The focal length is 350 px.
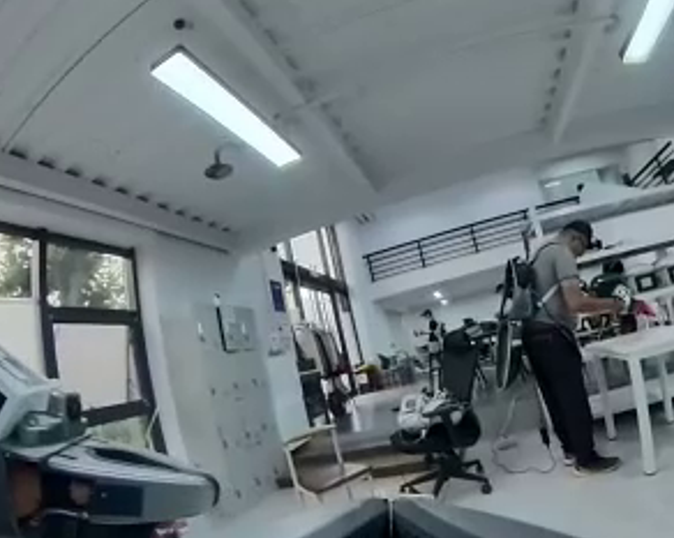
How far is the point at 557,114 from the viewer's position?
109.93 inches

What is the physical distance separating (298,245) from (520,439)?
4061 millimetres

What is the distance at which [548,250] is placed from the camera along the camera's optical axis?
2008mm

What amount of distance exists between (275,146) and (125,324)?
7.488ft

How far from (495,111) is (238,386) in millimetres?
3541

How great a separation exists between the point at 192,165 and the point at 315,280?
2785 mm

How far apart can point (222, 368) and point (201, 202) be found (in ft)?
5.762

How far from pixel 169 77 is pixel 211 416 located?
2501 mm

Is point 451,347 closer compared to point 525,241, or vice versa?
point 451,347

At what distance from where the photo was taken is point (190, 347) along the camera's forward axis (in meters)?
2.976

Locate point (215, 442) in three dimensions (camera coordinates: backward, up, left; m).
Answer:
(-2.734, -1.455, 1.088)

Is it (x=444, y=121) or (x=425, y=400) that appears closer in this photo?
(x=425, y=400)

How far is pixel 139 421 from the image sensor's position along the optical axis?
3.015 m

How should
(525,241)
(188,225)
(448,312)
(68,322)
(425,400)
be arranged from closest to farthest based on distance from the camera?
(425,400), (68,322), (525,241), (188,225), (448,312)

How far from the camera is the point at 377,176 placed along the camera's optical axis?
3915 millimetres

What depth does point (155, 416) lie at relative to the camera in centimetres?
305.1

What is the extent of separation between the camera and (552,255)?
1.968 m

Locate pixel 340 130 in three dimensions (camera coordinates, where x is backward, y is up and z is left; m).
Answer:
(-3.023, 1.204, -0.015)

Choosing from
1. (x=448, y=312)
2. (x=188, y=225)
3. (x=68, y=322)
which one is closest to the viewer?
(x=68, y=322)

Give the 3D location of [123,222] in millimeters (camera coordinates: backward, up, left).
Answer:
(-3256, 502, 2082)

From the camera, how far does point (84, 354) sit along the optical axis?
2.774 m

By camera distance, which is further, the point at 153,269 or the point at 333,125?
the point at 153,269

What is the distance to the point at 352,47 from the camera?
7.152ft
